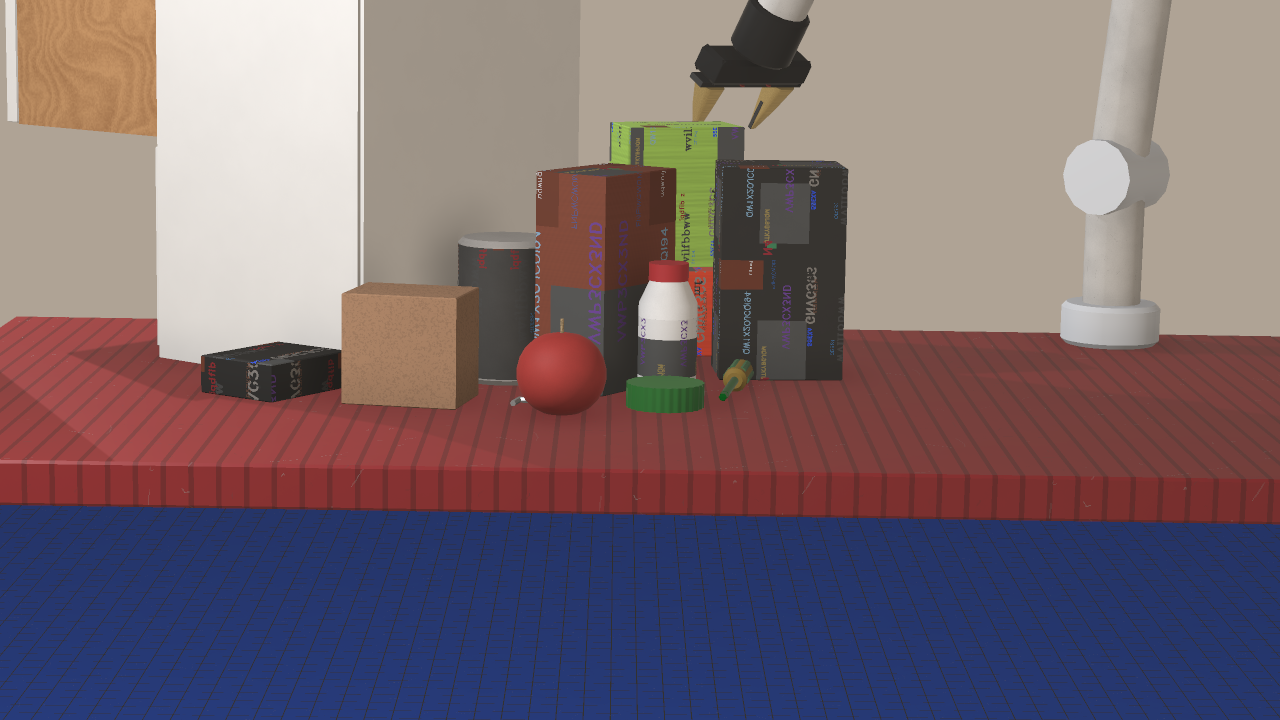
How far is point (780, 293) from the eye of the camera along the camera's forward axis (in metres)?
2.14

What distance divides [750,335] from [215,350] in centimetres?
41.9

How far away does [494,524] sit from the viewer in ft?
17.73

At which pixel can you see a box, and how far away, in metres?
(409, 345), 2.000 metres

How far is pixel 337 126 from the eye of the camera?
2.06 meters

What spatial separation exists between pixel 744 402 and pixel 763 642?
255.8cm

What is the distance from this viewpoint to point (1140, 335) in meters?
2.33

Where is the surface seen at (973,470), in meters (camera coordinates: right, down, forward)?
(0.219, 0.073, 1.817)

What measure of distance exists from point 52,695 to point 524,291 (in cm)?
231.9

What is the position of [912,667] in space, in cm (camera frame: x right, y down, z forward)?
(43.6, 49.2, 443.5)

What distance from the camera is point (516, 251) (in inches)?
82.19

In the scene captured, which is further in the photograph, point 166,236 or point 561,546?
point 561,546

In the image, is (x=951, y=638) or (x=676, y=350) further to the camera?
(x=951, y=638)

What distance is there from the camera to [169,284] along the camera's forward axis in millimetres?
2194

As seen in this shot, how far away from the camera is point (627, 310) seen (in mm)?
2081

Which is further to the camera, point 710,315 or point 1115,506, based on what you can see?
point 710,315

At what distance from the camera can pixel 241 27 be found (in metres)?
2.11

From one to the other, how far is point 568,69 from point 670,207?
0.607 ft
